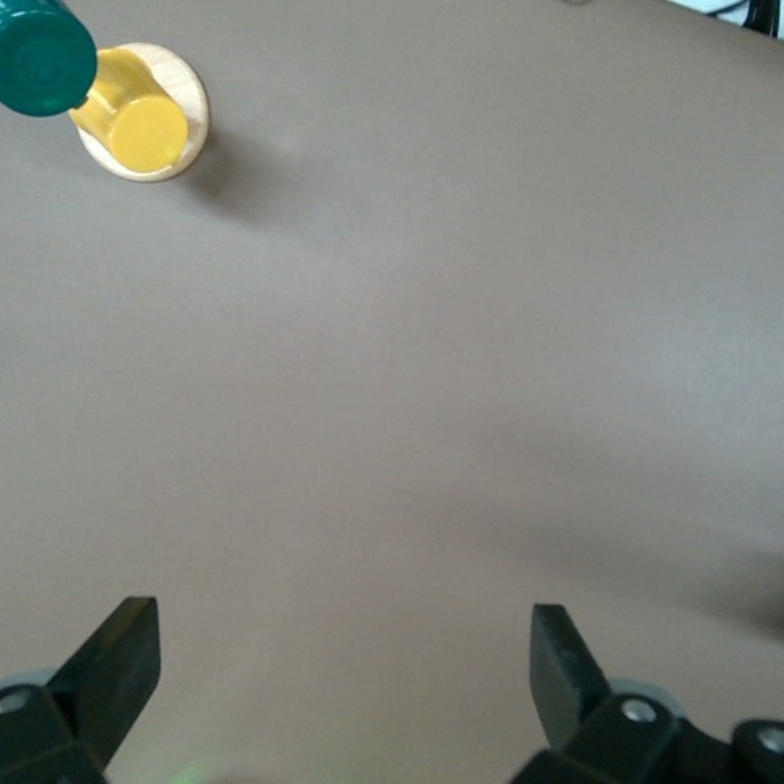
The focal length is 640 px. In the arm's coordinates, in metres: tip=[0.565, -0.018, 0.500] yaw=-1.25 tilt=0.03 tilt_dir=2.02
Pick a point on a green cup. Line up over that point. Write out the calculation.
Green cup: at (13, 54)
Where the gripper would land: (391, 414)
Offset right in the picture ≈ -0.209 m
Offset up in the picture ≈ 0.249 m
Picture right, in the arm's axes = (cos(yaw), sin(yaw)) = (cos(-1.25), sin(-1.25)) = (0.315, -0.949)
Picture up, in the arm's axes = (-sin(yaw), cos(yaw)) = (0.949, 0.315)
Move = offset right * picture right + offset up * picture up = -0.209 * (0.315, -0.949) + 0.249 * (0.949, 0.315) = (0.170, 0.277) m
Target = tip + move = (0.565, -0.018) + (0.170, 0.277) = (0.735, 0.259) m
Distance to move = sqrt(0.170^2 + 0.277^2) = 0.325 m
Already lined up (within 0.02 m)? 0.325 >= 0.02, so no
